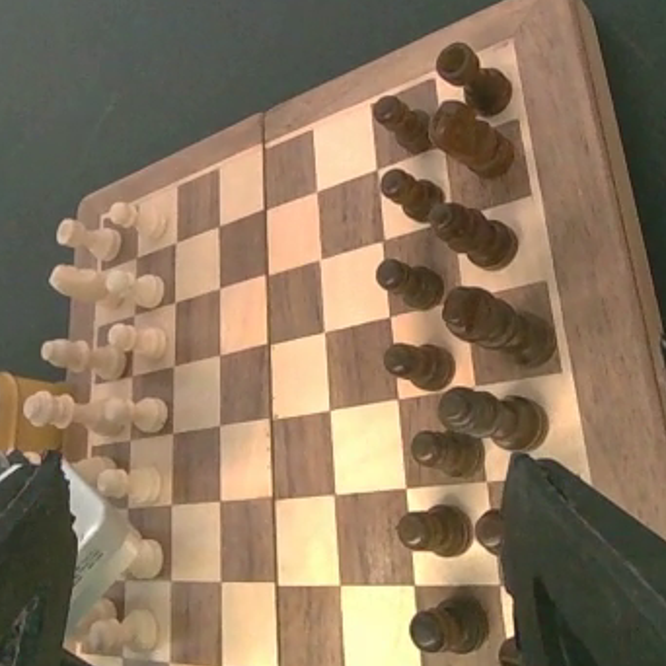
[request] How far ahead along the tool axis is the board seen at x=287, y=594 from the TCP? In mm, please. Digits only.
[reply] 123
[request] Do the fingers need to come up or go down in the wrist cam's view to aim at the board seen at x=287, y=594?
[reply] down
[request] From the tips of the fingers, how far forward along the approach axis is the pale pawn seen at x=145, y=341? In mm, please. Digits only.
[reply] 224
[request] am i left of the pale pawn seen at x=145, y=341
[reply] nope
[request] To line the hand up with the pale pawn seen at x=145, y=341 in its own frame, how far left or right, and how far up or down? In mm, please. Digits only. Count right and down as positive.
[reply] [-62, 126]
